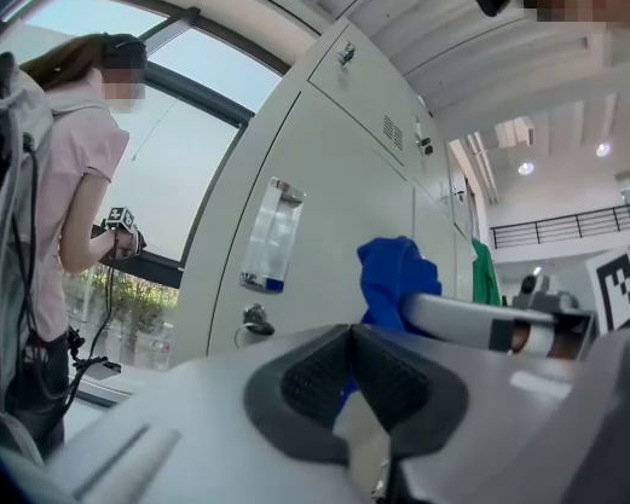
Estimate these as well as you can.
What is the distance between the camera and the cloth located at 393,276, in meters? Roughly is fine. 0.11 meters
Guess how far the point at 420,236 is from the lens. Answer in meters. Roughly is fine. 0.34 meters
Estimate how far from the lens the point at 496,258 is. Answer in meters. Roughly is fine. 4.31 meters
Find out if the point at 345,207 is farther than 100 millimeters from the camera Yes
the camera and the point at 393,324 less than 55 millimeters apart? No
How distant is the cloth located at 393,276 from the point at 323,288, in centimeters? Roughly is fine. 11 centimeters
